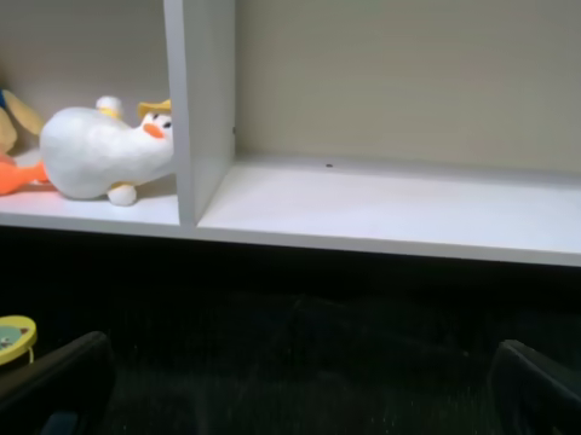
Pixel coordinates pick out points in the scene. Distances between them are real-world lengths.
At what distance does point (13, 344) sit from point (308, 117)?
1.143 feet

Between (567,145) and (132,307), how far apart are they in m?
0.510

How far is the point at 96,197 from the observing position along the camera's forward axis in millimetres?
335

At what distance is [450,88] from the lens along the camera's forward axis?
1.440ft

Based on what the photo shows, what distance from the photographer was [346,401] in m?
0.274

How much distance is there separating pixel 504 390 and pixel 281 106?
409mm

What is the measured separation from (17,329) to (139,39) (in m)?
0.300

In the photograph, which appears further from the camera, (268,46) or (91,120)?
(268,46)

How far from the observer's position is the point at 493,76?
0.431 m

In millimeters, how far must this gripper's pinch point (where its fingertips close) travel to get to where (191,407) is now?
207

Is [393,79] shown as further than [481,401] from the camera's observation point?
Yes

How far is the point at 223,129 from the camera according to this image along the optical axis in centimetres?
39.0

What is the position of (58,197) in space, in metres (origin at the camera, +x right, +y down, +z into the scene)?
(-0.192, -0.017, 0.335)

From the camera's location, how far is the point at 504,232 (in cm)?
33.1

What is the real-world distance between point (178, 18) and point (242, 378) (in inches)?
9.91

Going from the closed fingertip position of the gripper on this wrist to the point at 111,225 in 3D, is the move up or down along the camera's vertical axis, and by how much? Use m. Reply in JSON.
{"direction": "up", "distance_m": 0.025}

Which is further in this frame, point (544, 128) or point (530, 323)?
point (544, 128)

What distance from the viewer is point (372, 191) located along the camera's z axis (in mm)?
396

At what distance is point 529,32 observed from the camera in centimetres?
41.0

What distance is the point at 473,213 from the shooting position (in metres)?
0.362

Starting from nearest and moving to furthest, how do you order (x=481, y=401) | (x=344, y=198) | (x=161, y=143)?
(x=481, y=401) < (x=161, y=143) < (x=344, y=198)

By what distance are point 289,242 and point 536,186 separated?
307mm

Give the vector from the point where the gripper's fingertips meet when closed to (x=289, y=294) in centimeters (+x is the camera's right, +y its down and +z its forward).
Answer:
(-0.4, 4.1, 27.6)

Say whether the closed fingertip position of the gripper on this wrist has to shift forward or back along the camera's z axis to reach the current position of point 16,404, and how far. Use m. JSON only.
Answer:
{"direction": "back", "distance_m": 0.032}

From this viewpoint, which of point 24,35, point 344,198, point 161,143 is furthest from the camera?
point 24,35

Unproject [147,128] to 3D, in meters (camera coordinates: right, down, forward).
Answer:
(-0.113, -0.070, 0.317)

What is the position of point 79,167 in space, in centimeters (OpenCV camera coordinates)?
(-16.6, -4.0, 31.7)
